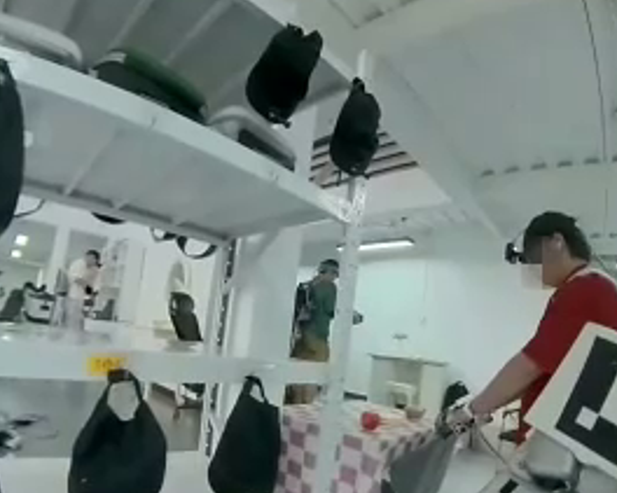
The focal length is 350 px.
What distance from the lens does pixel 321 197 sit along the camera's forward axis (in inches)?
35.28

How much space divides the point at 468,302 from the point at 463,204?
4.370 ft

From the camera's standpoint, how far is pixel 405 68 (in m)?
2.35

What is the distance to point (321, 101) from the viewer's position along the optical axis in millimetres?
1187

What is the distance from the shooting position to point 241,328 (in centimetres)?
126.5

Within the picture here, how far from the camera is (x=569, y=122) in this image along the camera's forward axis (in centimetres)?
243.6

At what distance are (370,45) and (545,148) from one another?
1.85 m

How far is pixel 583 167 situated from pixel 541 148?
0.49m

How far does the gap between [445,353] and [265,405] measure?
412.2cm

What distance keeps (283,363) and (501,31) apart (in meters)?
2.24

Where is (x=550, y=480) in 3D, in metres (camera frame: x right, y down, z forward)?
(0.127, 0.111, 0.136)

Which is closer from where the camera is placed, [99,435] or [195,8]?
[99,435]

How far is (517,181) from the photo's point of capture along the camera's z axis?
10.691 feet

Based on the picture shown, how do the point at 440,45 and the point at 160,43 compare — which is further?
the point at 440,45

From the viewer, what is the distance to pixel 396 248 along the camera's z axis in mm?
5101

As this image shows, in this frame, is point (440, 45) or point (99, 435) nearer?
point (99, 435)

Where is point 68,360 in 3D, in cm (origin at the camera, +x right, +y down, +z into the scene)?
(-34.7, 15.1, 42.6)

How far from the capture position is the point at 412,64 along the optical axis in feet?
7.55

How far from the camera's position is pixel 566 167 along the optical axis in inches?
116.79

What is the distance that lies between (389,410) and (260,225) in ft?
3.96

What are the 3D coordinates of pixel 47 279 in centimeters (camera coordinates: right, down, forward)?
(-380.3, 31.6, 444.8)

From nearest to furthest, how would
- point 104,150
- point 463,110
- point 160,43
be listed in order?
point 104,150
point 160,43
point 463,110

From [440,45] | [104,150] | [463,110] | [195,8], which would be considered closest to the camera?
[104,150]
